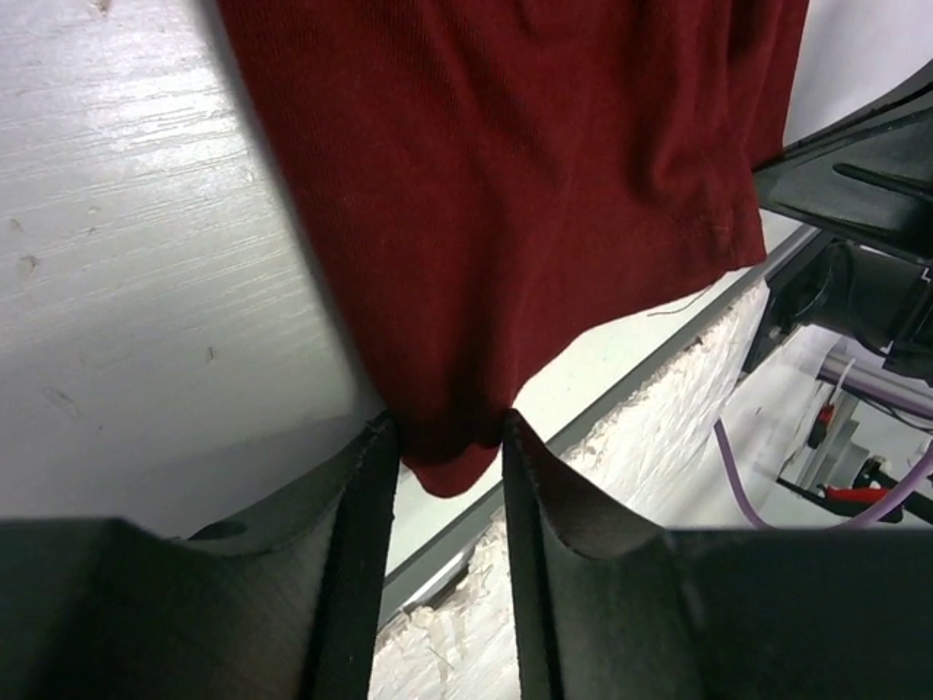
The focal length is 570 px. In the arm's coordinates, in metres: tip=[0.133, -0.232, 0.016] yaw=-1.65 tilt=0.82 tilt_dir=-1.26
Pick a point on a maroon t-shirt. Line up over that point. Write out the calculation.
Maroon t-shirt: at (510, 219)
Where the gripper would land: (433, 440)
Offset right in the image ≈ 0.025 m
Offset up in the image ≈ 0.055 m
Image right, in the arm's axes = (cos(yaw), sin(yaw)) = (cos(-1.65), sin(-1.65)) = (-0.079, -0.997)
Image up, in the arm's axes = (-sin(yaw), cos(yaw)) = (0.997, -0.079)
Move = offset right * image right + offset up * image up = 0.025 * (-0.079, -0.997) + 0.055 * (0.997, -0.079) = (0.053, -0.029) m
Target = tip + move = (0.133, -0.232) + (0.053, -0.029) = (0.186, -0.261) m
Distance to move = sqrt(0.053^2 + (-0.029)^2) = 0.060 m
Lined up before moving (within 0.02 m)? 0.060 >= 0.02, so no
